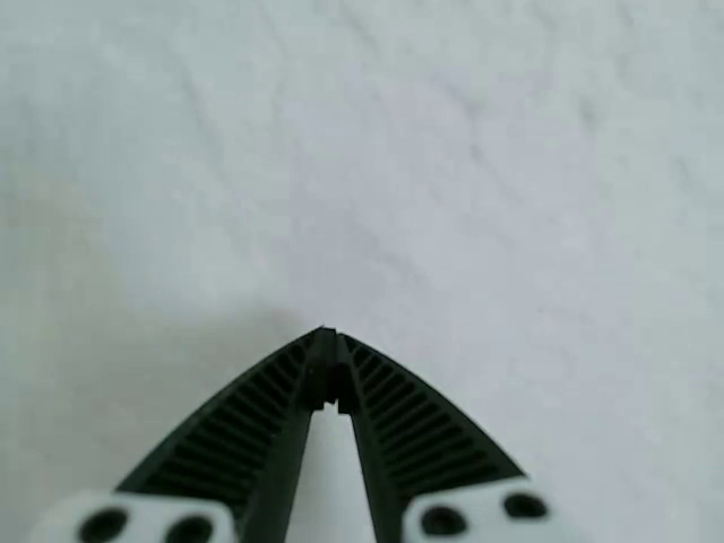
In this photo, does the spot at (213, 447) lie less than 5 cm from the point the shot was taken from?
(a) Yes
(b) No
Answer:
b
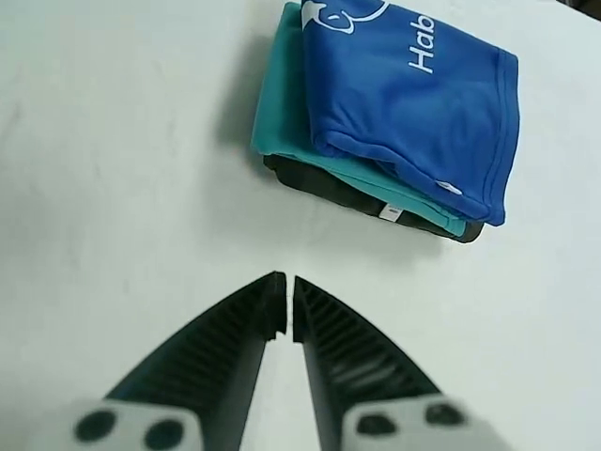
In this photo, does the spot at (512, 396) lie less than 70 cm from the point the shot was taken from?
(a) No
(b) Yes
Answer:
b
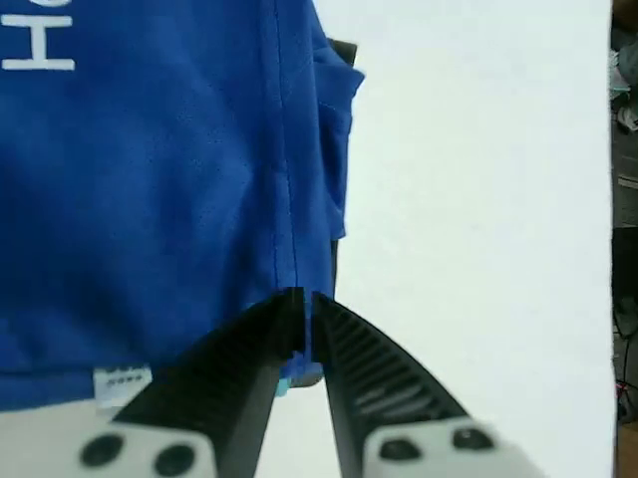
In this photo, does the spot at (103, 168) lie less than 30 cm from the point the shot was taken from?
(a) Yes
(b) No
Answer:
a
